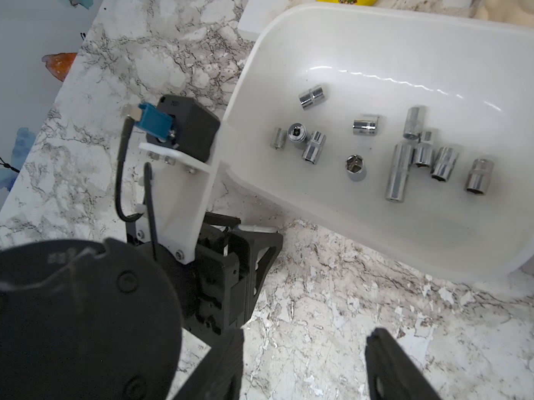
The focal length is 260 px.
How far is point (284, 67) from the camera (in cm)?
26.7
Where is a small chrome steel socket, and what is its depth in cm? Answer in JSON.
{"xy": [478, 178], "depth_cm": 20.5}
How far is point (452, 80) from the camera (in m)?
0.22
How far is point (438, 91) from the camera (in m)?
0.23
